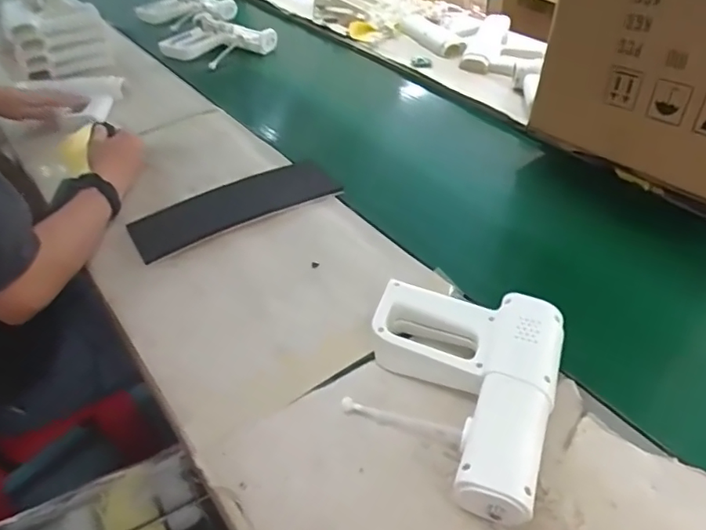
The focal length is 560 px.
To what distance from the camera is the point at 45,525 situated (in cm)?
91.4

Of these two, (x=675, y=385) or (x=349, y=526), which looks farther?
(x=675, y=385)

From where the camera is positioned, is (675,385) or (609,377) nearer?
(675,385)

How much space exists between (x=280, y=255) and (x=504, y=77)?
0.754m

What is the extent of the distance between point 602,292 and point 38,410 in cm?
92.2

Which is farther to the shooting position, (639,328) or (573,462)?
(639,328)

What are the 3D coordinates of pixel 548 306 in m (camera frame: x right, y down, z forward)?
(0.197, 0.042, 0.559)

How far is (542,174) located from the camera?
100.2 centimetres

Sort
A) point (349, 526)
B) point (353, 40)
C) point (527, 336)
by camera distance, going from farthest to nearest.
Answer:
point (353, 40) > point (527, 336) > point (349, 526)

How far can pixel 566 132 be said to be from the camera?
35.63 inches

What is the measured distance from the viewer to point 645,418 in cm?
89.0

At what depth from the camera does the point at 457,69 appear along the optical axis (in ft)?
4.088

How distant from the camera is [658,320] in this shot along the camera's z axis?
0.885m

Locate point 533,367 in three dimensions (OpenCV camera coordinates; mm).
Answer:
(163, 93, 504)

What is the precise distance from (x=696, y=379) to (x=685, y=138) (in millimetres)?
362

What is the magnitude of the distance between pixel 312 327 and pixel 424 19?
1.092 metres

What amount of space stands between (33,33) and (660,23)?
169.8 centimetres

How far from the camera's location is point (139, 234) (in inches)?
30.38

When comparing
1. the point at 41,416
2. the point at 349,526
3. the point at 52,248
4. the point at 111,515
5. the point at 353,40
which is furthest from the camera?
the point at 353,40

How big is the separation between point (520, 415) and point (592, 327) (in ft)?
1.883

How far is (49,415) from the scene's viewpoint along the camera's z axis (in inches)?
32.82

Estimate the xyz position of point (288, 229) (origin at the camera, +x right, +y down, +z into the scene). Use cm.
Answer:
(-8.8, -4.9, 76.3)

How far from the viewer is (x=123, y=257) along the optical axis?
712 mm
